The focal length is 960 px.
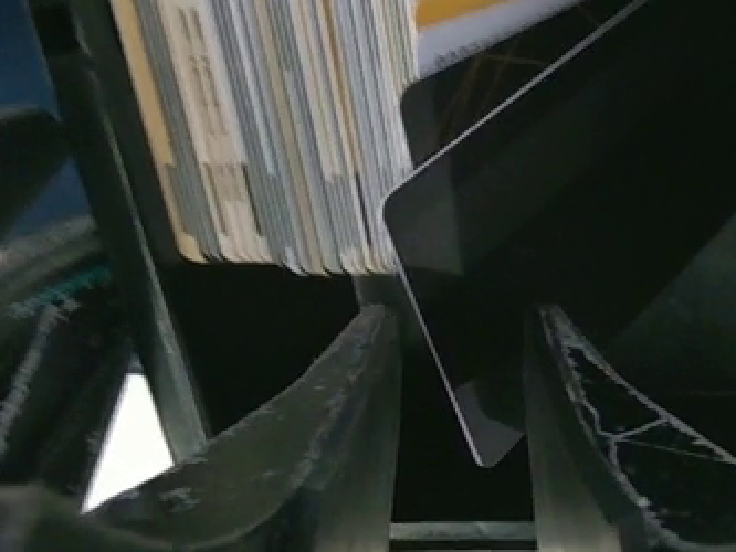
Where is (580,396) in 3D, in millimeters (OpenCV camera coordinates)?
(23, 13, 102)

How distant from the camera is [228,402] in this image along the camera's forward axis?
0.600 feet

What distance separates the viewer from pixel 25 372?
16.1cm

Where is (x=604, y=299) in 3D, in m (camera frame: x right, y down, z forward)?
(0.043, 0.004, 0.168)

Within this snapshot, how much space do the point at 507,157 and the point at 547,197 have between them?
1.2 cm

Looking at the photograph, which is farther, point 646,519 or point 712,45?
point 712,45

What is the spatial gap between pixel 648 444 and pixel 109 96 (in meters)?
0.10

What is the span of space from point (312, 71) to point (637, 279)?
0.07 m

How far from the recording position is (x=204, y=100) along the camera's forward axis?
152mm

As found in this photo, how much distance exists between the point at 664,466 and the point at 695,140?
0.10 m

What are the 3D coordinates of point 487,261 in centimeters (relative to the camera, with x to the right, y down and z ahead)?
(1.9, -0.2, 14.7)

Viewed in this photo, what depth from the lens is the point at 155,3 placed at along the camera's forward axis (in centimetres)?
14.7

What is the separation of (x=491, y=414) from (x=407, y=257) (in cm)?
3.1

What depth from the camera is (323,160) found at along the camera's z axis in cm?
15.1

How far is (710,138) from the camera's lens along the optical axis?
0.17 m

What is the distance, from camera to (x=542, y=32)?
5.60 inches

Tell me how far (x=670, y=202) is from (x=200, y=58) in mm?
87

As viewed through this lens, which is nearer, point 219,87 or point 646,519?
point 646,519

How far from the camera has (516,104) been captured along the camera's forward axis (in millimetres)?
143

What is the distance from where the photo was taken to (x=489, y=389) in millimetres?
150
